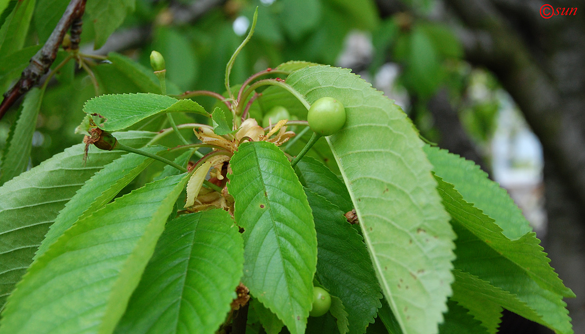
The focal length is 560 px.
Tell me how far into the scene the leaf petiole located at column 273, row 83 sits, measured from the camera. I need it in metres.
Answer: about 0.161 metres
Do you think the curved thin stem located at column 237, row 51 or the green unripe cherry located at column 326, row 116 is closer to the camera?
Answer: the green unripe cherry
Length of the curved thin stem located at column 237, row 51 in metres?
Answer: about 0.027 metres
